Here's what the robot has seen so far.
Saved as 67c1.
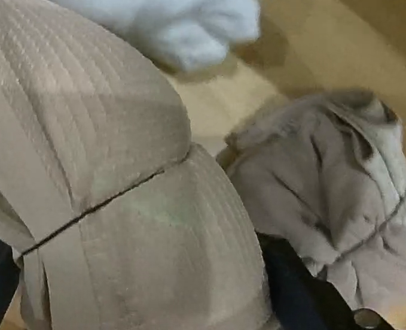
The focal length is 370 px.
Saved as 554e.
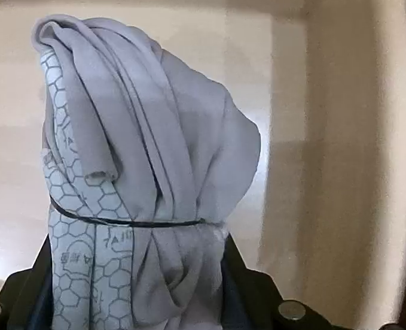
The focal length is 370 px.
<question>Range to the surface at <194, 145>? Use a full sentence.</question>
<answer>Relative to the camera, the surface at <194, 145> sits at a depth of 0.093 metres.</answer>
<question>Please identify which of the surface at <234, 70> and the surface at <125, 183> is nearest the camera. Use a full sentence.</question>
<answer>Of the surface at <125, 183> and the surface at <234, 70>, the one nearer the lens is the surface at <125, 183>.</answer>
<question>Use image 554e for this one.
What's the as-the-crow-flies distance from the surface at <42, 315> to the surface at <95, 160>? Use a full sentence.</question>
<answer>The actual distance between the surface at <42, 315> and the surface at <95, 160> is close to 0.039 metres.</answer>
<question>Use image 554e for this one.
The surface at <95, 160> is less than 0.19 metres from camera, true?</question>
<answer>Yes.</answer>
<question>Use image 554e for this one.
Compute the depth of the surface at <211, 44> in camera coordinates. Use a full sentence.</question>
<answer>The distance between the lens and the surface at <211, 44> is 0.199 metres.</answer>
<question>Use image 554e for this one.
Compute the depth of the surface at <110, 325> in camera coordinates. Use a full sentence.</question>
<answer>Along the camera's viewing axis, the surface at <110, 325> is 0.084 metres out.</answer>
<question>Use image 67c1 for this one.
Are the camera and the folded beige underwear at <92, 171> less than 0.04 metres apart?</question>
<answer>No.</answer>
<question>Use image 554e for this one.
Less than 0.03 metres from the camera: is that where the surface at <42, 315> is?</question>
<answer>No.</answer>
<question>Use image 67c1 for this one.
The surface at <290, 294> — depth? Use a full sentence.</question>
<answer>Along the camera's viewing axis, the surface at <290, 294> is 0.097 metres out.</answer>
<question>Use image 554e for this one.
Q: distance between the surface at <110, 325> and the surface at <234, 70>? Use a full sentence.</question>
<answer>From the surface at <110, 325> to the surface at <234, 70> it is 0.153 metres.</answer>
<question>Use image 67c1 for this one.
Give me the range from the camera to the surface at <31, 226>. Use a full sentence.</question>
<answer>The distance between the lens and the surface at <31, 226> is 0.084 metres.</answer>
